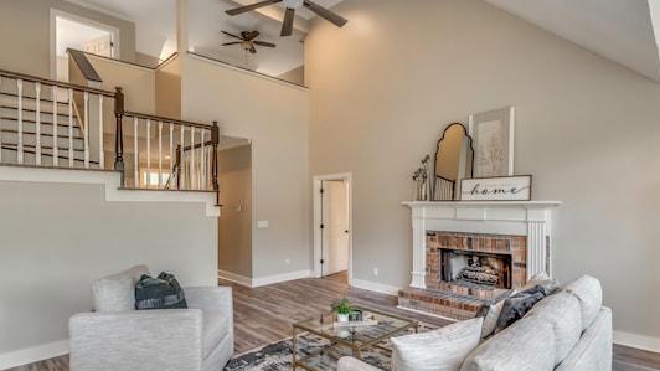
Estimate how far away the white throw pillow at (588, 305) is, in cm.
243.8
